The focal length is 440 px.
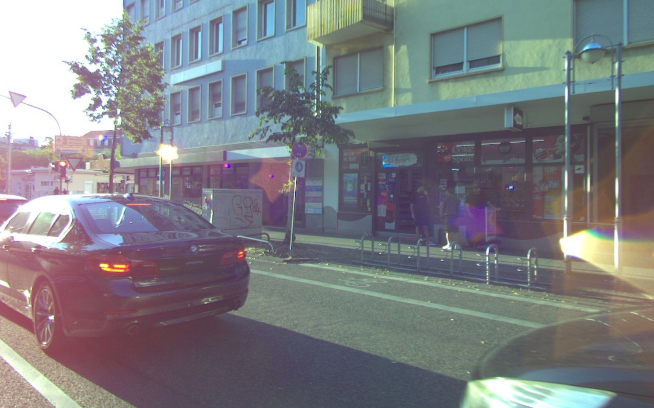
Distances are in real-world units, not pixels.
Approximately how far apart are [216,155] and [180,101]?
21.7 ft

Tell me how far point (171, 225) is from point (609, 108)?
10349 millimetres

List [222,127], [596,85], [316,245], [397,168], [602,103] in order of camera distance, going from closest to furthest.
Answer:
[596,85] → [602,103] → [316,245] → [397,168] → [222,127]

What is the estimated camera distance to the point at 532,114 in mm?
11747

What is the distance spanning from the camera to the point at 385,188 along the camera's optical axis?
14.9m

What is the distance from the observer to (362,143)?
1533 cm

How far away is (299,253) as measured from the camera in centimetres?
1105

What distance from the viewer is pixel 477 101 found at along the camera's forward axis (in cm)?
1084

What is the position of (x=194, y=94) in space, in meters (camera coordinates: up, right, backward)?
(5.57, -6.94, -22.29)

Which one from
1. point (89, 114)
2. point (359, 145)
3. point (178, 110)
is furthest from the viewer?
point (178, 110)

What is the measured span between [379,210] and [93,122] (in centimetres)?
1197

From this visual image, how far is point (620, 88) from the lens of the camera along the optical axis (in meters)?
8.14

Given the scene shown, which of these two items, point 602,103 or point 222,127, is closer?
point 602,103

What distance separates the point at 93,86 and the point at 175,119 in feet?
19.7

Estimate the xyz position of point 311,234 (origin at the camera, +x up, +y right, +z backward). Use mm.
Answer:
(-1099, -576, -16362)

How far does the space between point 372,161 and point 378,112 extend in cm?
265

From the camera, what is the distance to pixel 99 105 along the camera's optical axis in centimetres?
1792

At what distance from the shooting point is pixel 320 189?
16528 millimetres

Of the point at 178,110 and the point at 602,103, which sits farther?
the point at 178,110

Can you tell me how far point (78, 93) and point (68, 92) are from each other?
362 millimetres

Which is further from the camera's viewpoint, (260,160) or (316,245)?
(260,160)

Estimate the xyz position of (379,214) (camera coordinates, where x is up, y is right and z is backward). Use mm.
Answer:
(-354, 1784, -14943)

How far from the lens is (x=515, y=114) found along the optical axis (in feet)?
34.7
